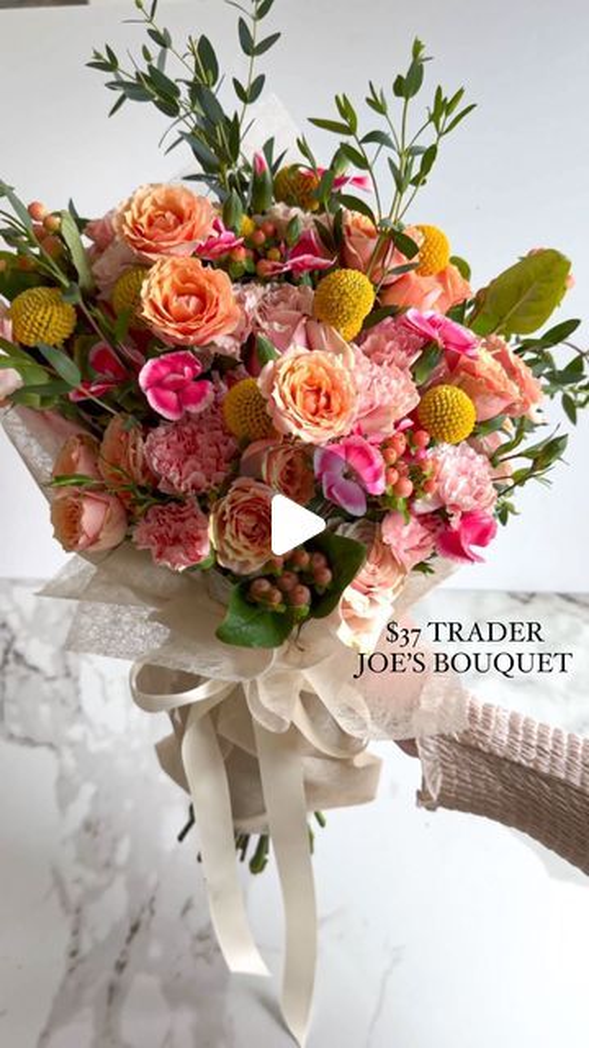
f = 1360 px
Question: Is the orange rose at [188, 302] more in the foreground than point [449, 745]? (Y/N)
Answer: Y

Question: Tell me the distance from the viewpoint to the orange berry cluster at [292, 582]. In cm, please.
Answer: 75.3 cm.

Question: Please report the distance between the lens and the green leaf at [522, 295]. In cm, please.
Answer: The camera is 76.2 cm from the green leaf at [522, 295].

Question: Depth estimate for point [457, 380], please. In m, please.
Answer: Looks like 0.748 m.

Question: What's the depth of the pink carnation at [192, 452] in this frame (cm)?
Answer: The depth is 73.4 cm.

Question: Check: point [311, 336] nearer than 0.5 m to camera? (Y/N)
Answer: N

